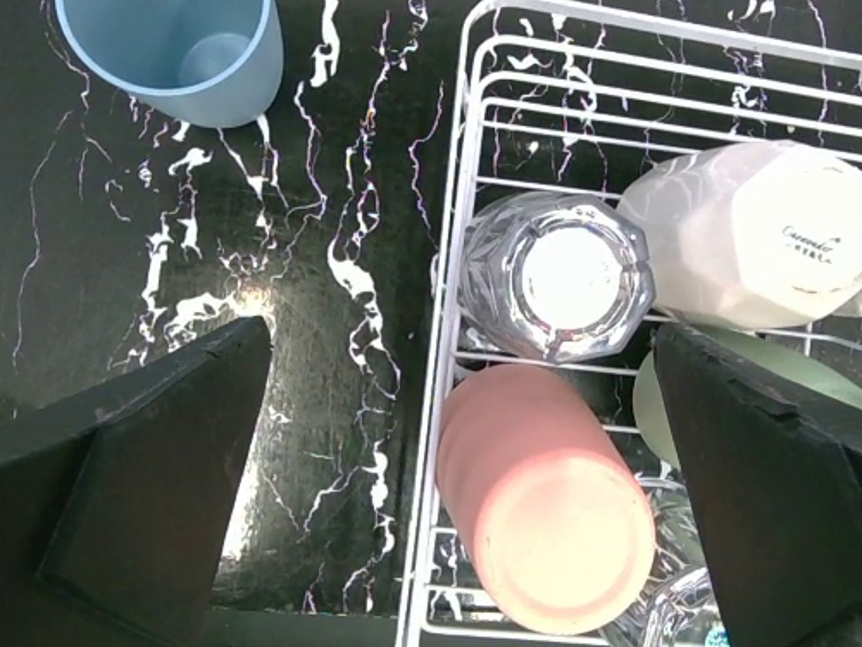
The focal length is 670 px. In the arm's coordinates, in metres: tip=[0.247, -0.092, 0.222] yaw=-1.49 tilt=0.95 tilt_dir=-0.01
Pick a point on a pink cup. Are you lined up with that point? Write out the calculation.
Pink cup: pixel (549, 511)
Spot straight below the gripper: (415, 319)
Error right in the picture: about 0.036 m
Error up in the picture: about -0.058 m
Picture right, in the arm's axes = (cos(yaw), sin(yaw)) = (cos(-1.49), sin(-1.49)) = (0.081, -0.997)
Picture up, in the arm's axes = (-sin(yaw), cos(yaw)) = (0.997, 0.081)
Move = error right * picture right + error up * picture up = 0.036 * (0.081, -0.997) + (-0.058) * (0.997, 0.081) = (-0.055, -0.041) m
Goal = tip + move = (0.247, -0.092) + (-0.055, -0.041) = (0.192, -0.133) m
Length of the move = sqrt((-0.055)^2 + (-0.041)^2) = 0.069 m
Lined up (within 0.02 m)? 0.069 >= 0.02, so no
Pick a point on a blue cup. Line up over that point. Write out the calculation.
Blue cup: pixel (166, 4)
Spot straight below the gripper: (415, 319)
Error right in the picture: about -0.122 m
Error up in the picture: about 0.145 m
Picture right, in the arm's axes = (cos(yaw), sin(yaw)) = (cos(-1.49), sin(-1.49)) = (0.081, -0.997)
Picture up, in the arm's axes = (-sin(yaw), cos(yaw)) = (0.997, 0.081)
Move = error right * picture right + error up * picture up = -0.122 * (0.081, -0.997) + 0.145 * (0.997, 0.081) = (0.135, 0.133) m
Goal = tip + move = (0.247, -0.092) + (0.135, 0.133) = (0.382, 0.041) m
Length of the move = sqrt(0.135^2 + 0.133^2) = 0.190 m
Lined up already (within 0.02 m)? 0.190 >= 0.02, so no
